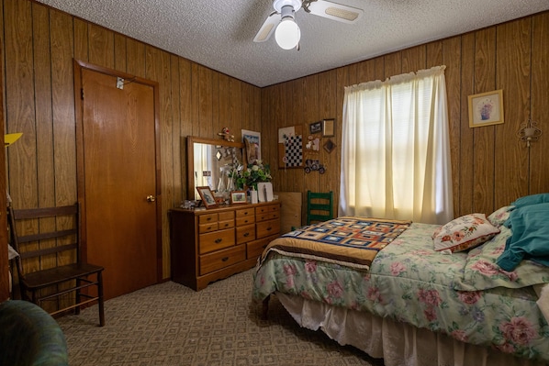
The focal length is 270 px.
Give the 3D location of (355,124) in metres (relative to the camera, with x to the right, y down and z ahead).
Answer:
(1.03, -0.74, 3.43)

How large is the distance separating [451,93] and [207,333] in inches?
128

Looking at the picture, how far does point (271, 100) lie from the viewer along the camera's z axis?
4.28 metres

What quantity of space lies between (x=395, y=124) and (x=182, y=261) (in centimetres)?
289

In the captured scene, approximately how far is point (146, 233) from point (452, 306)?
279 centimetres

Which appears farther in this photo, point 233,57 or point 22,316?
point 233,57

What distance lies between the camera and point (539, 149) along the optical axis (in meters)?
2.43

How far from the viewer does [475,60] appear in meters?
2.70

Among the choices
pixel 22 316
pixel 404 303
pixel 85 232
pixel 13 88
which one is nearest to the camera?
pixel 22 316

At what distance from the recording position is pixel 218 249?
3.09 meters

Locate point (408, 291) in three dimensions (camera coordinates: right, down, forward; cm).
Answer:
(77, 62, 155)

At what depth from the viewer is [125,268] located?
9.20 ft

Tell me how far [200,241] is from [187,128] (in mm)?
1407

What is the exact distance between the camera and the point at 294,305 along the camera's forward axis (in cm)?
212

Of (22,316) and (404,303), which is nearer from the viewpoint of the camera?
(22,316)

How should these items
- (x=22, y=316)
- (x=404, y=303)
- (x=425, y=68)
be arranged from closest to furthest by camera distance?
(x=22, y=316), (x=404, y=303), (x=425, y=68)

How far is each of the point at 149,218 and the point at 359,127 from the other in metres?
2.69

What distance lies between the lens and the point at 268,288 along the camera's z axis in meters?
2.12

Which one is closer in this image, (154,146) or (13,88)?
(13,88)

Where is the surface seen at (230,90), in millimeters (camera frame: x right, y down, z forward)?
(-621, -1328, 3911)

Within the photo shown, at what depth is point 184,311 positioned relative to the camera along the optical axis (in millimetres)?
2467

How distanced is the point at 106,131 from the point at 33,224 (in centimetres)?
99

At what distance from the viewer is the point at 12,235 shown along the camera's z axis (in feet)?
6.77
